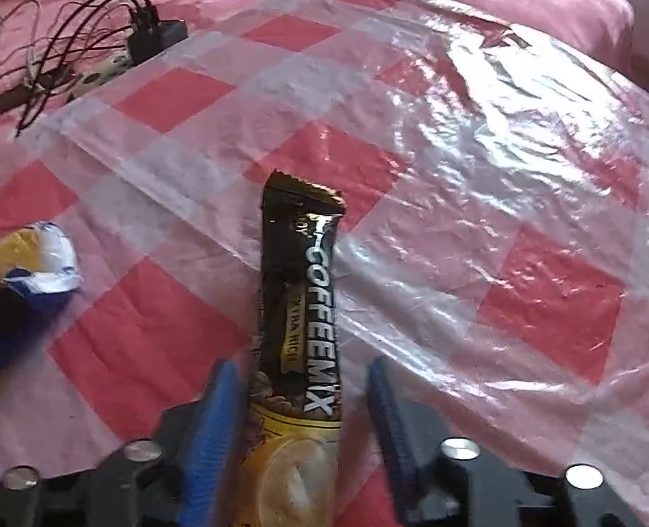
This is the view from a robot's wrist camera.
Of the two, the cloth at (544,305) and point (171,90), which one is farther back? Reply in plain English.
Point (171,90).

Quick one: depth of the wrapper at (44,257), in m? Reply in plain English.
The depth is 0.129 m.

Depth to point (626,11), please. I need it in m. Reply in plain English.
Looks like 0.879 m.

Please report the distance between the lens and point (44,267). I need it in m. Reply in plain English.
0.128 m from the camera.

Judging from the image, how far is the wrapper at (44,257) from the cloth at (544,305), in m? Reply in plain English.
Approximately 0.187 m.

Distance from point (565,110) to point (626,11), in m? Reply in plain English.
Straight line: 1.230 m.

